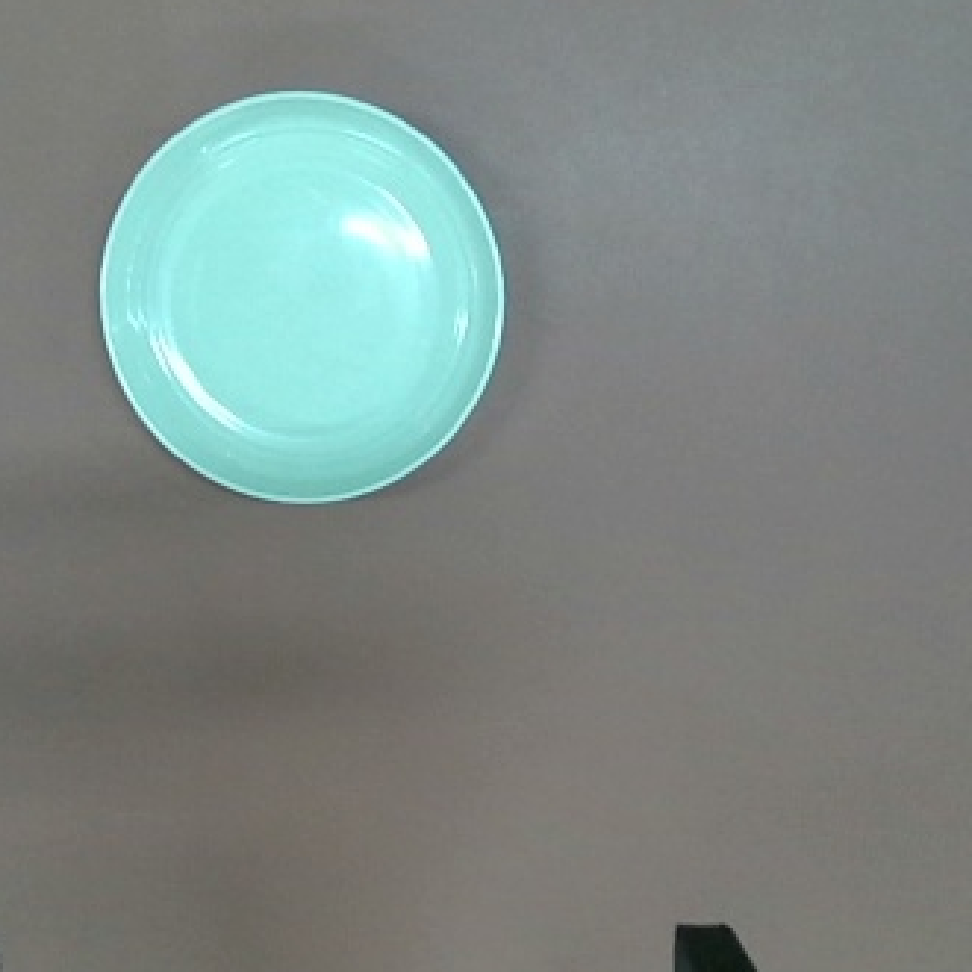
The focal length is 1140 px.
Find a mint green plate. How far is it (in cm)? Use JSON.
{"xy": [298, 284], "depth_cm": 57.8}
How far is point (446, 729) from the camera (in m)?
0.624
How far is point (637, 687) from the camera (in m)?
0.616
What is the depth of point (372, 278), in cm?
57.6
